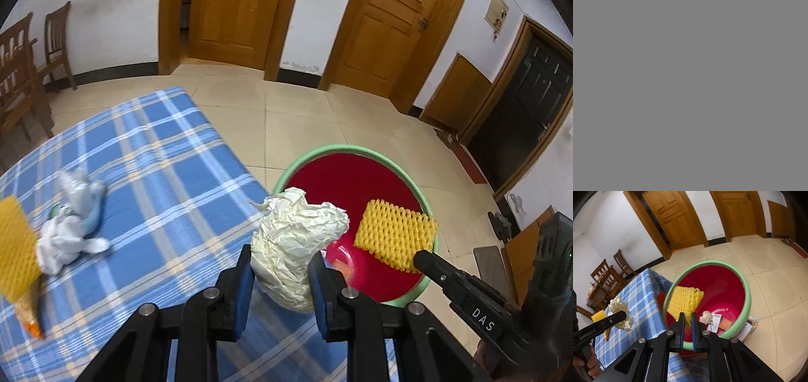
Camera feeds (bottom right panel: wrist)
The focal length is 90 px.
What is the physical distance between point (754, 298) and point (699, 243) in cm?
159.9

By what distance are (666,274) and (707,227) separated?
1103 millimetres

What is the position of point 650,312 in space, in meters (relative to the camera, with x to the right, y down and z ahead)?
(-0.096, 0.053, 0.210)

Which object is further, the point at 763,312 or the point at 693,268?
the point at 763,312

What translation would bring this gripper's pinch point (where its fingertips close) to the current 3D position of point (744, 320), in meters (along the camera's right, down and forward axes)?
(0.096, 0.014, 0.002)

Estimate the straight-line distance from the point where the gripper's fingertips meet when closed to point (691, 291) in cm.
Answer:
3.9

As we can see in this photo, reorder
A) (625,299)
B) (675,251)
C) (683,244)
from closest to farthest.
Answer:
(625,299) < (683,244) < (675,251)

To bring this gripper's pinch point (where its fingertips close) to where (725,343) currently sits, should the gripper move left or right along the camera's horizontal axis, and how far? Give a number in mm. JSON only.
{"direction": "right", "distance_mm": 32}

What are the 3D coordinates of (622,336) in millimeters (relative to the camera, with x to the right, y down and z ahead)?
(-204, 137, 199)

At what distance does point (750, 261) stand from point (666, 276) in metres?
1.295

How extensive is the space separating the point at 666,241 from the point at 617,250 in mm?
1379

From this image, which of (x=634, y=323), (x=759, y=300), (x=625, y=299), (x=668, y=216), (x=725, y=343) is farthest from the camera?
(x=668, y=216)

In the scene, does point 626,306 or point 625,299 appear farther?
point 625,299

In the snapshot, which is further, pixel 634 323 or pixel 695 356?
pixel 695 356

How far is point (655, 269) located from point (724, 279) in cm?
187.1

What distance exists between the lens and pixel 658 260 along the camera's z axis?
6.284 ft

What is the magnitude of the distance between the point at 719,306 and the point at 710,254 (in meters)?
1.182

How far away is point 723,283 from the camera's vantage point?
0.294 metres

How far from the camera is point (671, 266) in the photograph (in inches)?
63.10

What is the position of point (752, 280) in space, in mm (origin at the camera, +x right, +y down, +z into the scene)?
(650, -110, 746)

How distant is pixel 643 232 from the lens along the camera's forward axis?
1.365 metres

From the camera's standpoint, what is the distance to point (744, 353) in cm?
4.8

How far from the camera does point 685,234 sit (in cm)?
166.6

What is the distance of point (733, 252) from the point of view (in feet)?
3.841

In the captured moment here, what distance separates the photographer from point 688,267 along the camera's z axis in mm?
1343

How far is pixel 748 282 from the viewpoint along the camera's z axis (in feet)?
2.499

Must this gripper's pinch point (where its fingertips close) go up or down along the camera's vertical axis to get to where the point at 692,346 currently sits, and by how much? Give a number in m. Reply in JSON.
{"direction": "down", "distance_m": 0.060}
